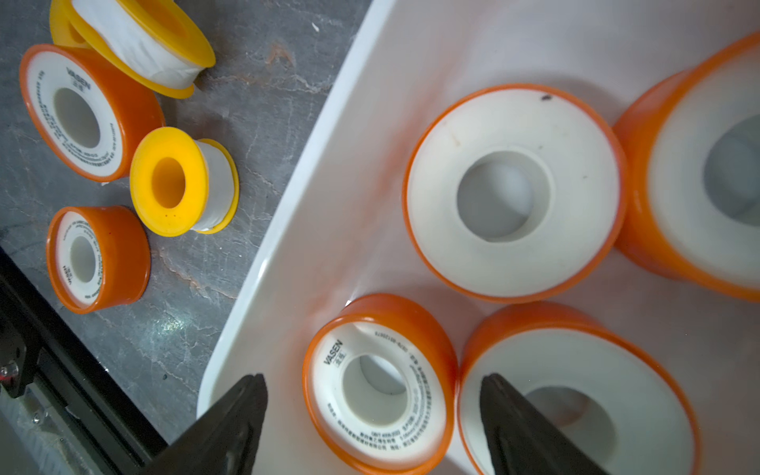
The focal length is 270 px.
what's the side-to-side gap from the fingers to the orange spool near [96, 248]
Tell me briefly.
Answer:
19.0 centimetres left, more or less.
Suppose you drive the end effector forward by 20 centimetres. Would you still come up short of the orange spool near [96, 248]? Reply YES or NO.
Answer:
NO
